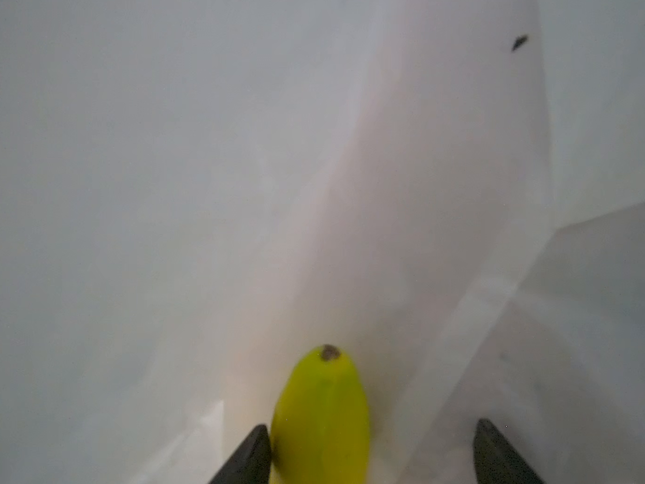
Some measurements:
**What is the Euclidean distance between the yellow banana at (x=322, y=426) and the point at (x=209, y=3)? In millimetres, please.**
172 millimetres

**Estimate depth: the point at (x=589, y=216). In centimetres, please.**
7.3 centimetres

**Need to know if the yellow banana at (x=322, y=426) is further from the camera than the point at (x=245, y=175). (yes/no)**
no

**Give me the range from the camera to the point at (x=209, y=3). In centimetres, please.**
15.7 centimetres

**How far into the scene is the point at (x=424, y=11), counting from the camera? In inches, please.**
3.9 inches

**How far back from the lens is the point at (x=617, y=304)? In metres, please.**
0.070 metres

